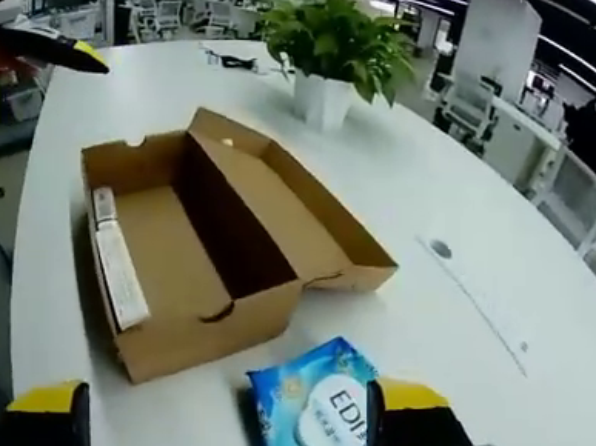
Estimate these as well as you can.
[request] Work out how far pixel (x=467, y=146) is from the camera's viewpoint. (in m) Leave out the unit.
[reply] 2.981
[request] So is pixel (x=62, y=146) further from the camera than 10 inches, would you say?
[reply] Yep.
